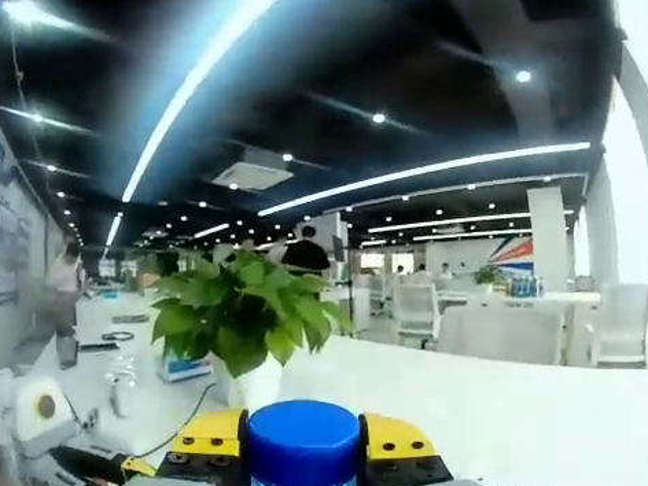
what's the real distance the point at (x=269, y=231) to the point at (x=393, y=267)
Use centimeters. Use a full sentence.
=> The point at (x=269, y=231) and the point at (x=393, y=267) are 223 centimeters apart.
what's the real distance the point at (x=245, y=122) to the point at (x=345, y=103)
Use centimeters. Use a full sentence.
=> The point at (x=245, y=122) and the point at (x=345, y=103) are 112 centimeters apart.
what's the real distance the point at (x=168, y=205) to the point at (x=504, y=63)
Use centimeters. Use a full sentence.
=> The point at (x=168, y=205) and the point at (x=504, y=63) are 529 centimeters apart.
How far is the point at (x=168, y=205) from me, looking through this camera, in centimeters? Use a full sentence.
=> The estimated depth of the point at (x=168, y=205) from the camera is 465 centimeters.
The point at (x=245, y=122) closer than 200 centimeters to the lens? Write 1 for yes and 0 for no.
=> 0
